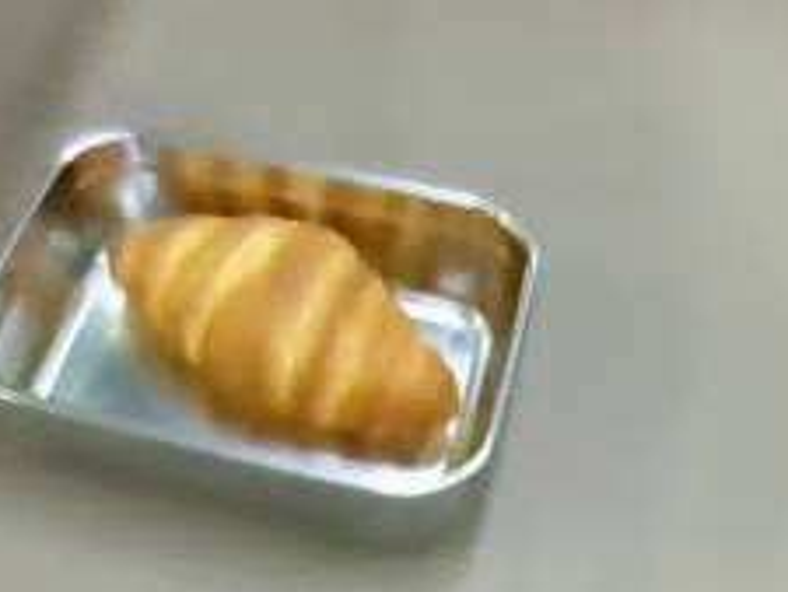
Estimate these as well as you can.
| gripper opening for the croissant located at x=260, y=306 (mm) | 74 |
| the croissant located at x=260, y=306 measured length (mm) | 128 |
